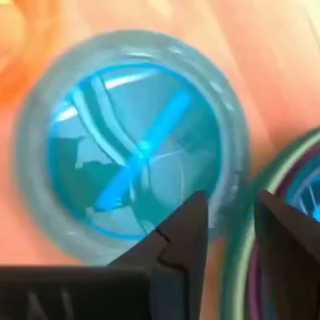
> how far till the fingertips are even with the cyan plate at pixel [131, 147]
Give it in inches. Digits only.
4.0
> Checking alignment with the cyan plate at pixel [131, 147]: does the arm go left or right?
left
